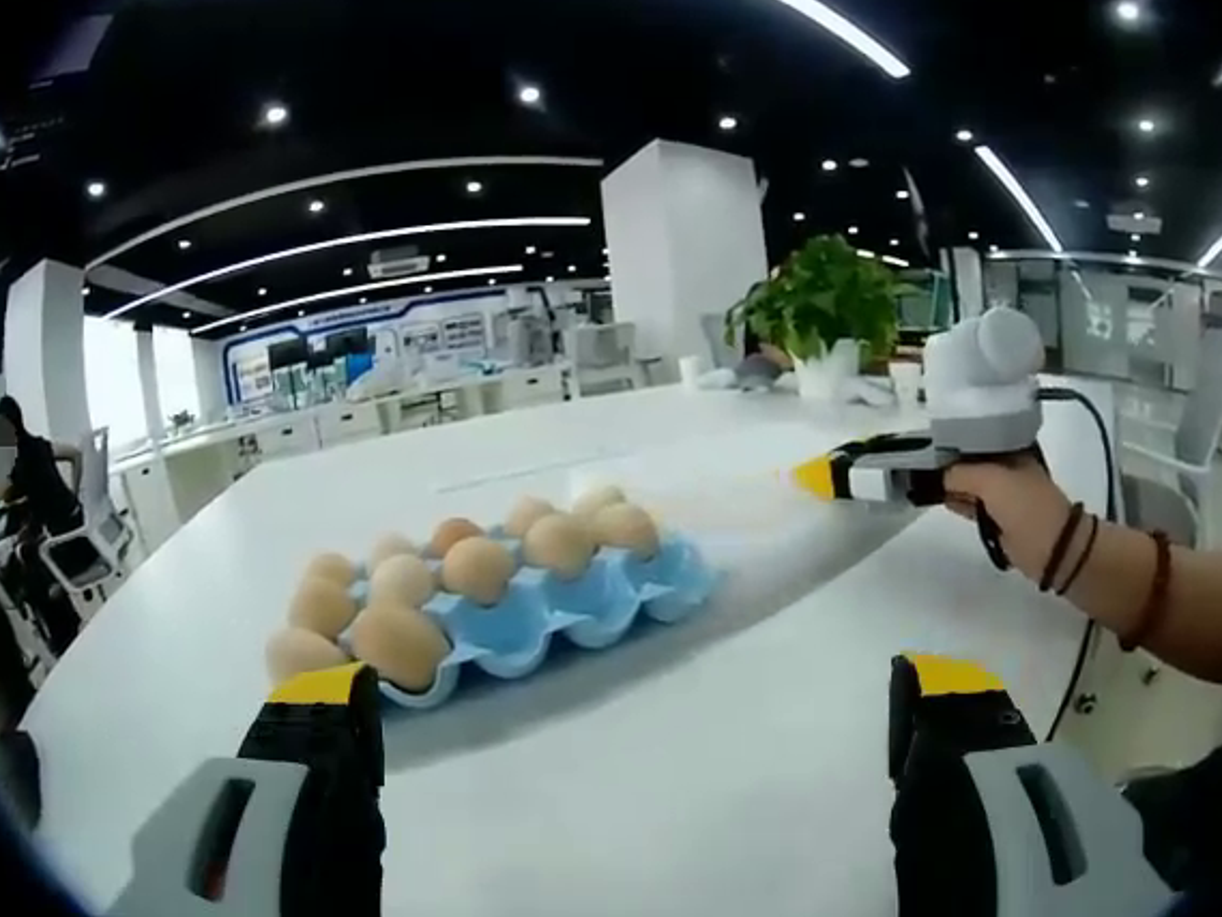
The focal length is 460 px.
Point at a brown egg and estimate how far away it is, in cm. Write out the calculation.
Pixel: (557, 544)
Opposite edges: (531, 530), (591, 558)
Size in the image = sqrt((591 - 531)^2 + (558 - 530)^2) = 66 px
Physical size: about 3.7 cm
Distance from the camera = focal length * physical size / size in the image = 460 * 3.7 / 66 = 25.8 cm
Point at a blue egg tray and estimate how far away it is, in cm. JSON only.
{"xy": [510, 641], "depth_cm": 20.8}
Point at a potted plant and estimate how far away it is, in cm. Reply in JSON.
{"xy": [825, 310], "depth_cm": 76.0}
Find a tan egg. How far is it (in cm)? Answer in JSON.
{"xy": [475, 572], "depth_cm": 22.3}
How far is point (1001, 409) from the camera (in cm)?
17.8
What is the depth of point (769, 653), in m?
0.21
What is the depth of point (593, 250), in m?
5.82
